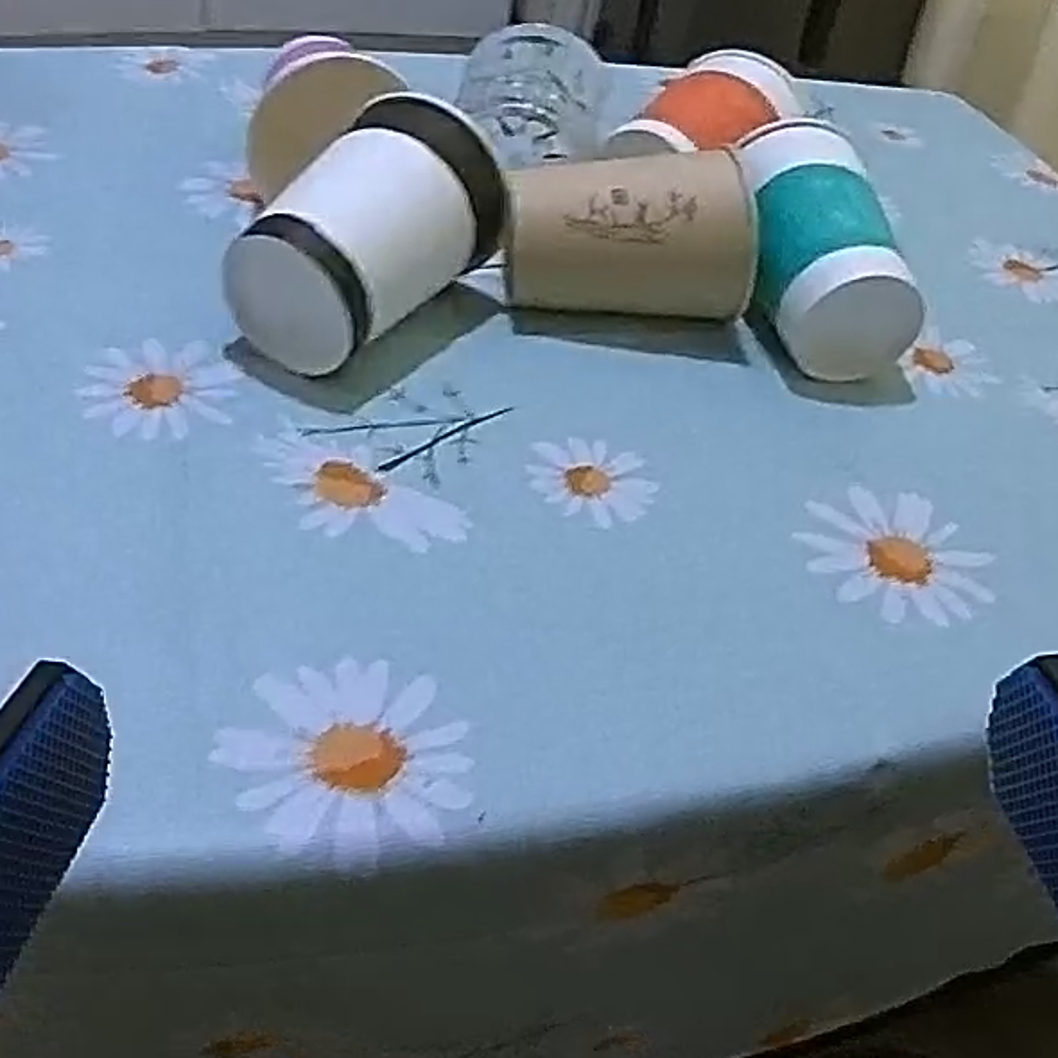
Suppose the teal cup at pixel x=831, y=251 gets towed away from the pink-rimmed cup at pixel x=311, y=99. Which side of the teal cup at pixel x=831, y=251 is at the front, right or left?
right
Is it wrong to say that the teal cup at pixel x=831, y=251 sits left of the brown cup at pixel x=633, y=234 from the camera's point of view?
yes
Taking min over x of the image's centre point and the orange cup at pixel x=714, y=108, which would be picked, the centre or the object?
the centre
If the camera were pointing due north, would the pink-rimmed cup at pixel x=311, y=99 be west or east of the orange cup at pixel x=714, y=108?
west
